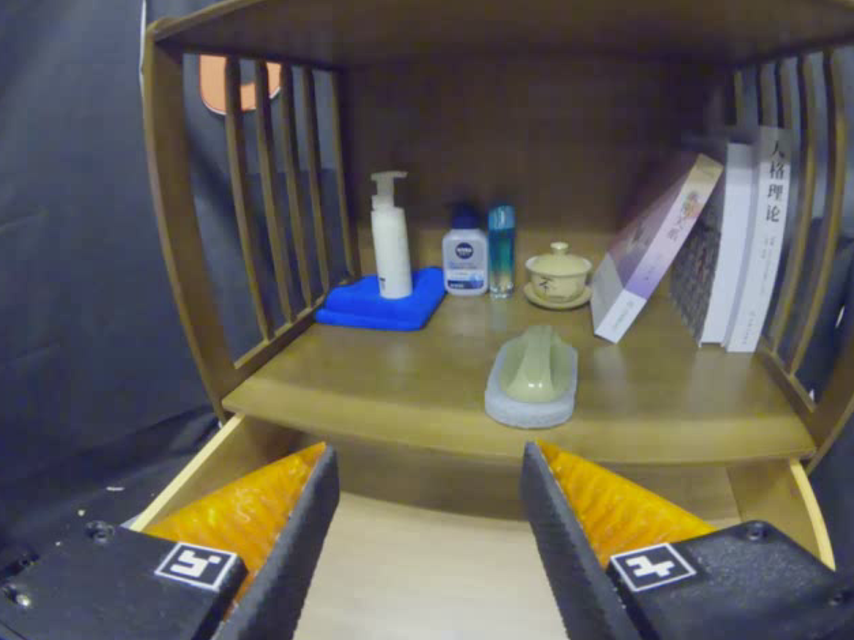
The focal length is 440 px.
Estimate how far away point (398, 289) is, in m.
0.566
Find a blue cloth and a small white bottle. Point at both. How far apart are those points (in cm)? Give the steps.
Blue cloth: at (356, 307), depth ≈ 52.6 cm
Small white bottle: at (386, 214), depth ≈ 54.5 cm
Gap across the image ≈ 13.6 cm
Depth gap = 54.5 - 52.6 = 1.9 cm
Distance = sqrt(gap across the image^2 + depth gap^2) = sqrt(13.6^2 + 1.9^2) = 13.7 cm
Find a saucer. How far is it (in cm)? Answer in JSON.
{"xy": [531, 293], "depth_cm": 55.1}
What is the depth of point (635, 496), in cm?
9.6
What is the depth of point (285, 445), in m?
0.423
